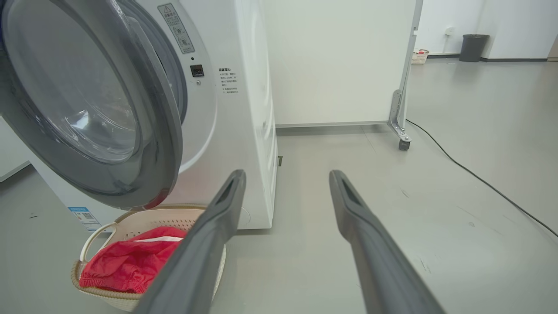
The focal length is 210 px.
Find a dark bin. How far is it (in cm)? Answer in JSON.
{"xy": [475, 40], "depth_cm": 227.5}
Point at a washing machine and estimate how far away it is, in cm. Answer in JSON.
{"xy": [92, 87], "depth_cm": 42.4}
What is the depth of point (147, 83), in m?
0.256
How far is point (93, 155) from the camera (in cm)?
44.3
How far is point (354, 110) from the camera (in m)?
1.025
